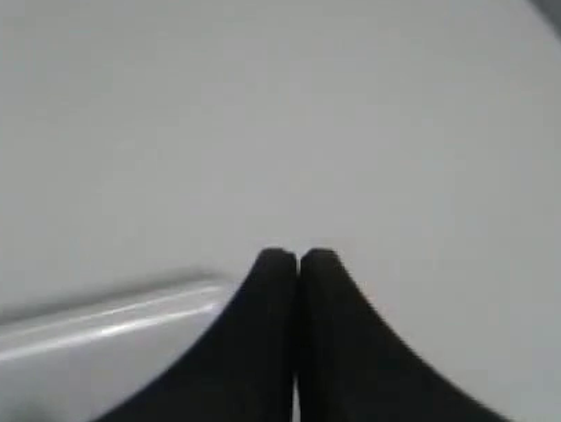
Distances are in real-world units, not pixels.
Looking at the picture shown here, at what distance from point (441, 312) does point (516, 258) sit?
0.290ft

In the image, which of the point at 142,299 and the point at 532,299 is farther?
the point at 532,299

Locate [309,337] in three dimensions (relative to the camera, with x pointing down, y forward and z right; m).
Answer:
(0.017, 0.096, 0.004)

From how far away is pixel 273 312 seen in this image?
0.09 meters

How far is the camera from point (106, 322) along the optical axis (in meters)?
0.37

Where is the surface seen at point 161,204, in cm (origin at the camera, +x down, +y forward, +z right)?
(-0.4, 42.7, -7.4)

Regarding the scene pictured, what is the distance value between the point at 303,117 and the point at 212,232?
0.13 metres

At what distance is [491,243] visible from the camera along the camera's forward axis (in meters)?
0.49

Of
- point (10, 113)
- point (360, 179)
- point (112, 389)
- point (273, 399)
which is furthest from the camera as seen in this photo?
point (360, 179)

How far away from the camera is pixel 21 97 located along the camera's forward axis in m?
0.44

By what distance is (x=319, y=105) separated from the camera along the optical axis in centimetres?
51.9

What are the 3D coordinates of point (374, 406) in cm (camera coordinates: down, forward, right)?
(1.9, 7.0, 0.9)

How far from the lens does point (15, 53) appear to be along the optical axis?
0.46 meters

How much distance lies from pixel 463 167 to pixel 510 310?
0.393ft

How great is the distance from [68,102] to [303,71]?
0.19 meters

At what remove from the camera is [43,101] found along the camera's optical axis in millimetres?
447

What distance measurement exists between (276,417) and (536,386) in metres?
0.41

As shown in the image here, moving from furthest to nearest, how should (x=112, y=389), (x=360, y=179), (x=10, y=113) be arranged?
(x=360, y=179), (x=10, y=113), (x=112, y=389)

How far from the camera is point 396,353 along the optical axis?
83 millimetres

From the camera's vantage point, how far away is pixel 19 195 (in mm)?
403

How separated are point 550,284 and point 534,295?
0.80 inches

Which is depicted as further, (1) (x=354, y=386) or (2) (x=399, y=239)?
(2) (x=399, y=239)
